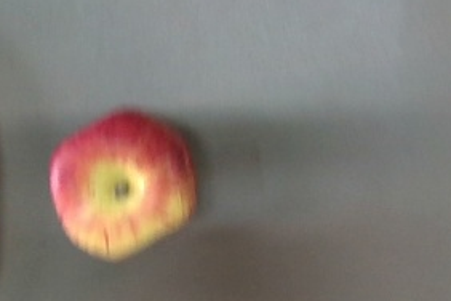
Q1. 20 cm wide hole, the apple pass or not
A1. yes

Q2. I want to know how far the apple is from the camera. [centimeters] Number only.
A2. 28.7

